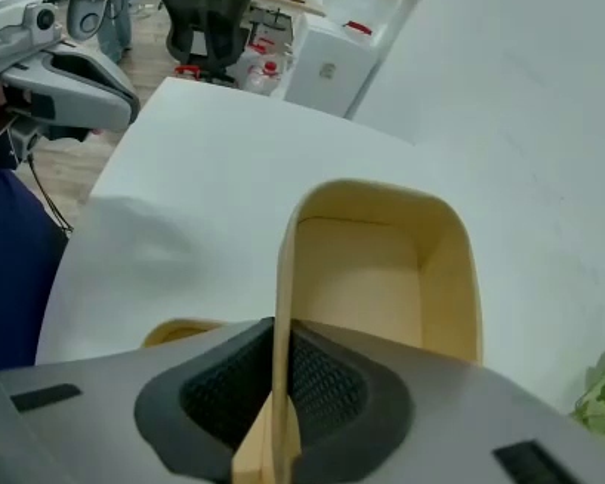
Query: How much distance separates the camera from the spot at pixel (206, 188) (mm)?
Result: around 269 millimetres
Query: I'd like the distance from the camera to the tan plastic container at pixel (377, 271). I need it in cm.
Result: around 15.5 centimetres
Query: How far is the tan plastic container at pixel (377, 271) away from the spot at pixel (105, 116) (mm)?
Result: around 219 millimetres
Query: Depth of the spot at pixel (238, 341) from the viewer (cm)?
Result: around 8.6 centimetres
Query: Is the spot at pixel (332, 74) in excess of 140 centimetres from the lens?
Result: no
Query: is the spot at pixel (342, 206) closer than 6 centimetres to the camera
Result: no
